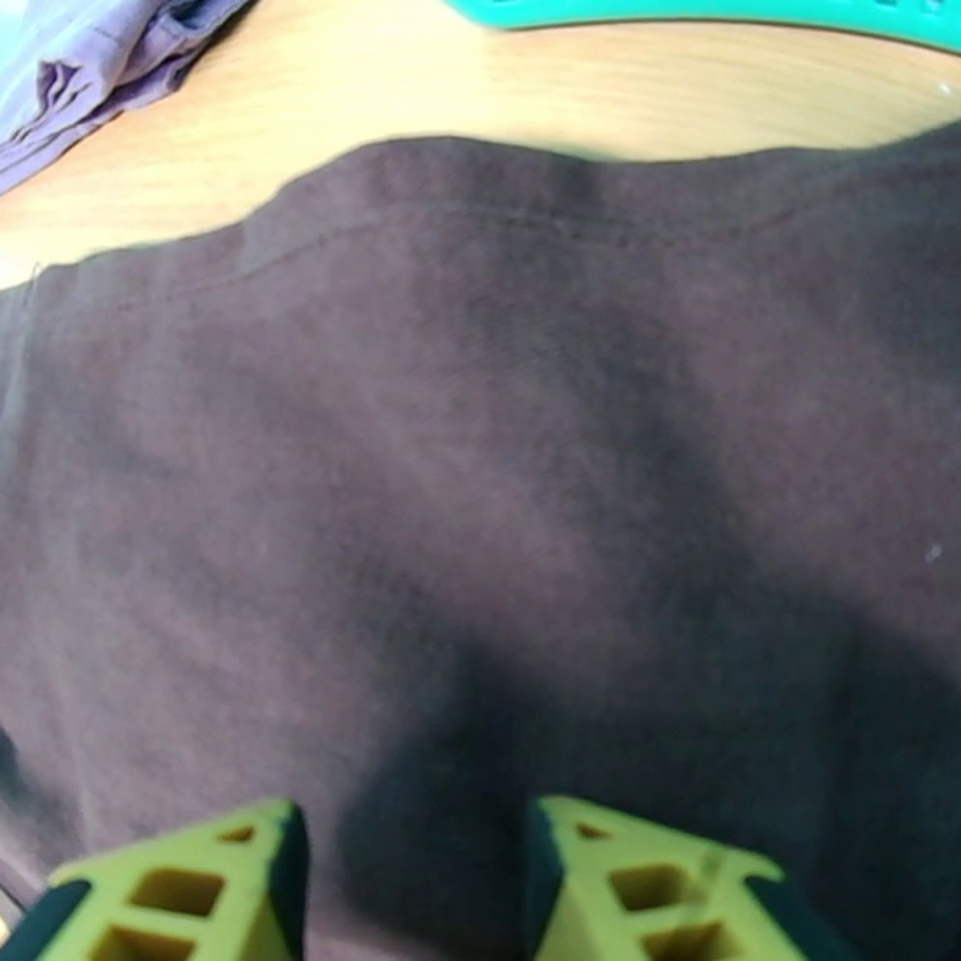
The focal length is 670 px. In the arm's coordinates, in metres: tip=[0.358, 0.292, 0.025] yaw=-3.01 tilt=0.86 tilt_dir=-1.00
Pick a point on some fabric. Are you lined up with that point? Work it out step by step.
Fabric: pixel (481, 478)
Going straight down, the gripper lands at: (451, 818)
Offset right in the image ≈ 0.008 m
Offset up in the image ≈ 0.054 m
Image right, in the arm's axes = (cos(yaw), sin(yaw)) = (cos(-3.01), sin(-3.01)) = (-0.991, -0.131)
Image up, in the arm's axes = (-sin(yaw), cos(yaw)) = (0.131, -0.991)
Move = offset right × image right + offset up × image up = 0.008 × (-0.991, -0.131) + 0.054 × (0.131, -0.991) = (-0.001, -0.055) m
Goal = tip + move = (0.358, 0.292) + (-0.001, -0.055) = (0.357, 0.237) m
Distance to move = √((-0.001)² + (-0.055)²) = 0.055 m
Lined up (within 0.02 m)? 0.055 ≥ 0.02, so no
